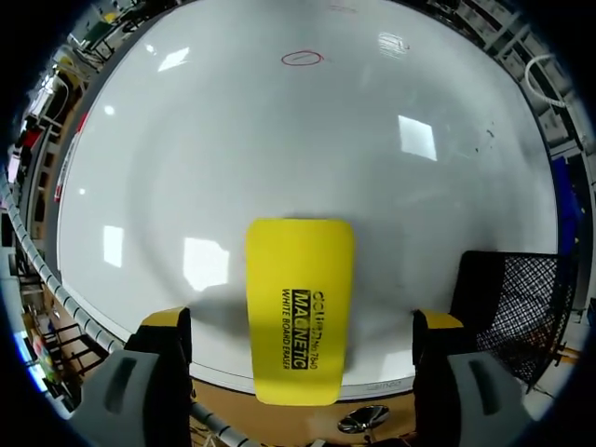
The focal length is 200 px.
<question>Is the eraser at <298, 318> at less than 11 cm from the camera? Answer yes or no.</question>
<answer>Yes</answer>
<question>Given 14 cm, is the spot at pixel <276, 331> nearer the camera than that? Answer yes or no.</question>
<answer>Yes</answer>
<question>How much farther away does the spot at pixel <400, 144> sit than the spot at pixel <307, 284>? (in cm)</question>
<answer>3.2</answer>
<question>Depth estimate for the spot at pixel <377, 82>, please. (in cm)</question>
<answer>12.2</answer>
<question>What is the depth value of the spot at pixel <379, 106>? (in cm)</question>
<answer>12.0</answer>
